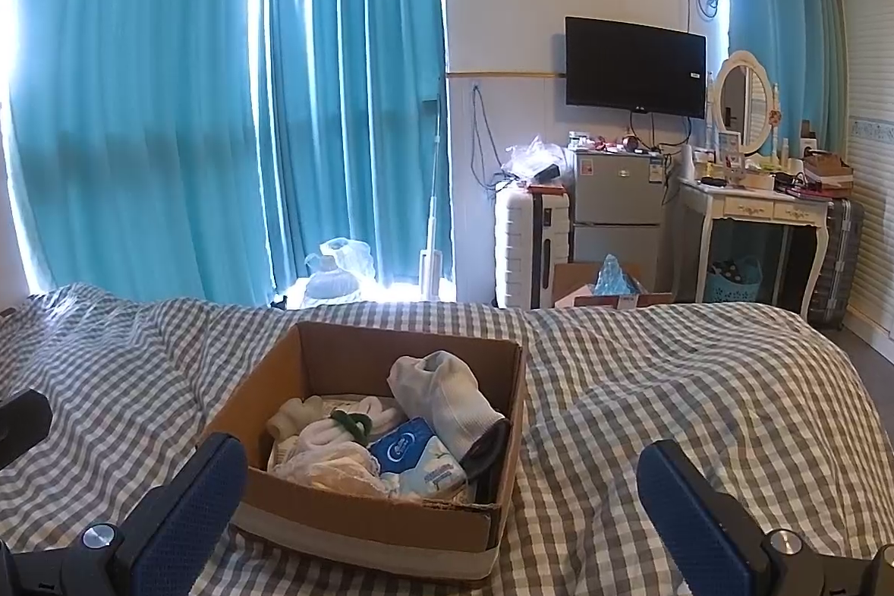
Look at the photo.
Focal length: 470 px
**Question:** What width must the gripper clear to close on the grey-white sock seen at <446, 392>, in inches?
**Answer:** Around 2.2 in.

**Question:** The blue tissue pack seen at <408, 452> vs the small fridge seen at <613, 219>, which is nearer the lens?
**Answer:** The blue tissue pack.

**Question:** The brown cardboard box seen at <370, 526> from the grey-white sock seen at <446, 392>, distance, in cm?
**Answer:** Around 12.3 cm.

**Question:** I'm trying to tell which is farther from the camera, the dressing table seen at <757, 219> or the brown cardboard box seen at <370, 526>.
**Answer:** The dressing table.

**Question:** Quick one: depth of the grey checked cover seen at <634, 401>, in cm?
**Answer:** Around 42.0 cm.

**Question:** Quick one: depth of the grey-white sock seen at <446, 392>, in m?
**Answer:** Around 0.359 m.

